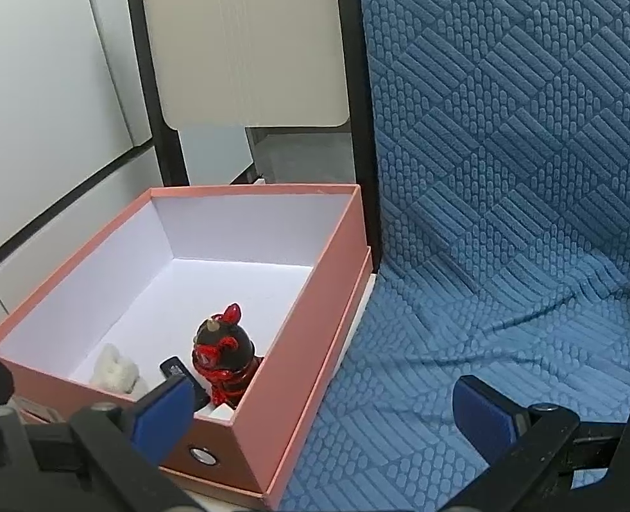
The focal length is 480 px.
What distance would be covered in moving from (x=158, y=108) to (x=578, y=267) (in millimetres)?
602

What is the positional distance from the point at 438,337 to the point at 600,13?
1.229ft

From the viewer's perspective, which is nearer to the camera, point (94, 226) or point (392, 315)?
point (392, 315)

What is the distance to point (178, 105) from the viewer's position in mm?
638

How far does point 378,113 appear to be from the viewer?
0.492 meters

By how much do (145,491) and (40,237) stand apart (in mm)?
706

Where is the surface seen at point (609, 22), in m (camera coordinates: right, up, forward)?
(0.281, 0.228, 0.354)

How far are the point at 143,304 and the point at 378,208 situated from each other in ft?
1.097

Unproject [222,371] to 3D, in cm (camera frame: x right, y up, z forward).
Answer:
(-8.3, -10.3, 41.4)

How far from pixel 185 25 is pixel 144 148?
328mm

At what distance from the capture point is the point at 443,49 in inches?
17.27

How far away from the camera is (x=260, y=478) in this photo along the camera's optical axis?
32.2cm

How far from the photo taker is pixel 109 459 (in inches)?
2.69

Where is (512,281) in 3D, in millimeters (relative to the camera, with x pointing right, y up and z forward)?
(227, -28, 514)

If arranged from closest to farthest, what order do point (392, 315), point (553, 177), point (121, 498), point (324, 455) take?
point (121, 498) → point (324, 455) → point (553, 177) → point (392, 315)

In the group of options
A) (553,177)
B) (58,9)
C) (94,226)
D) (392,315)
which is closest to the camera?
(553,177)

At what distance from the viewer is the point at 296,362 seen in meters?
0.378

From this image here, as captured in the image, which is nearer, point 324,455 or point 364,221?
point 324,455

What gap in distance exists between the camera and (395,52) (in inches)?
17.89

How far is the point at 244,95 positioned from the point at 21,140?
0.341m

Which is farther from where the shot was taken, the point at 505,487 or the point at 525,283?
the point at 525,283

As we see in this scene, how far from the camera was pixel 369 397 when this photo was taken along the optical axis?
17.08 inches

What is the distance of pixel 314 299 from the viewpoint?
41.1 cm
